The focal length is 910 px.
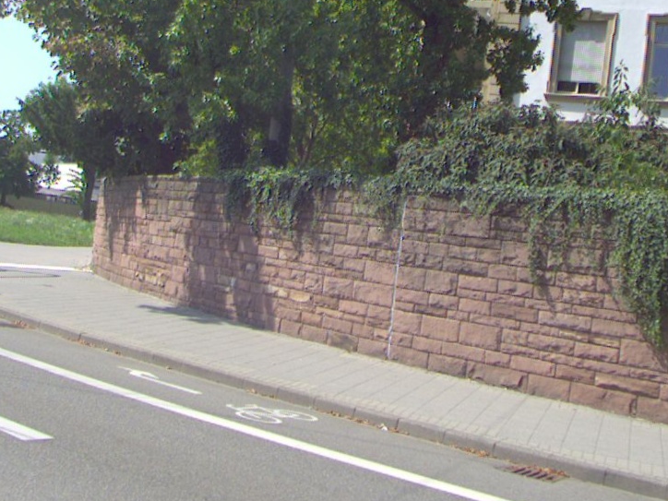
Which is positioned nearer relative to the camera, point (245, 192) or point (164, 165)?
point (245, 192)

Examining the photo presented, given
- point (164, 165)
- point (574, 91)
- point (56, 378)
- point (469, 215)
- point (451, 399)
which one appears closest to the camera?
point (56, 378)

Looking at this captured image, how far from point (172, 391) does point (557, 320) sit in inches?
191

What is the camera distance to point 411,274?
12.6m

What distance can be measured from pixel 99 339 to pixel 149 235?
269 inches

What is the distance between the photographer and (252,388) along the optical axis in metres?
9.98

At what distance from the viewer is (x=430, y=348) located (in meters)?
12.3

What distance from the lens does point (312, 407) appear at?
951 cm

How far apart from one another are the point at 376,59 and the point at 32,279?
8.76 m

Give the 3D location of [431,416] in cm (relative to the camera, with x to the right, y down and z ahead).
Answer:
(96, 160, 916)

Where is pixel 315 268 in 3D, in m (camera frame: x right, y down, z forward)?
(-0.31, 0.26, 13.91)

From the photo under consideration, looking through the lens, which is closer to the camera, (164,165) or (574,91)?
(164,165)

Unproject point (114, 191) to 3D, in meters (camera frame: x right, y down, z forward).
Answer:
(-5.23, -1.35, 21.44)

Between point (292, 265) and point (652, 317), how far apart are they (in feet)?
19.0

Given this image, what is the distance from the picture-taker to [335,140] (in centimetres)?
5227

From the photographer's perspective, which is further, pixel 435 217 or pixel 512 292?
pixel 435 217

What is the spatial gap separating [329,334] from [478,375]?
8.73 ft

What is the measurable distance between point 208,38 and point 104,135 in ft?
13.7

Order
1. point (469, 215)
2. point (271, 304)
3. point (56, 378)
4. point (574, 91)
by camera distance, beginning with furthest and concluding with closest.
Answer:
point (574, 91)
point (271, 304)
point (469, 215)
point (56, 378)

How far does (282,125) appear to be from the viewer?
55.4 ft

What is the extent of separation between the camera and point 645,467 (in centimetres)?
812

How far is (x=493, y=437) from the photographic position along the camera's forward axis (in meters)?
8.55

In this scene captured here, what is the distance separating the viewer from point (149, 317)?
14.3m
